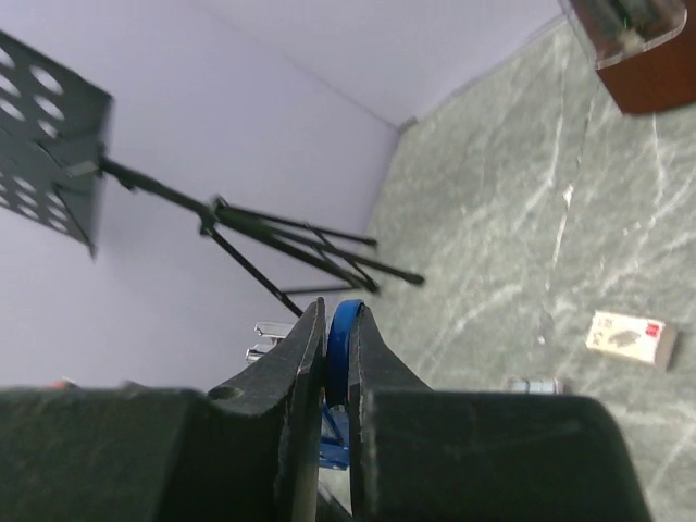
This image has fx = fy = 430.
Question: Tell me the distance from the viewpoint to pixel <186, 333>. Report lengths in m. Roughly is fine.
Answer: 0.78 m

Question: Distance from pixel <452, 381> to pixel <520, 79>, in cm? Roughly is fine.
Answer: 45 cm

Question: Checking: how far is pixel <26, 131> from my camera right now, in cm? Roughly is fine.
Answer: 48 cm

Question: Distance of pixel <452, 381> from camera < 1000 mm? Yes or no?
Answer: yes

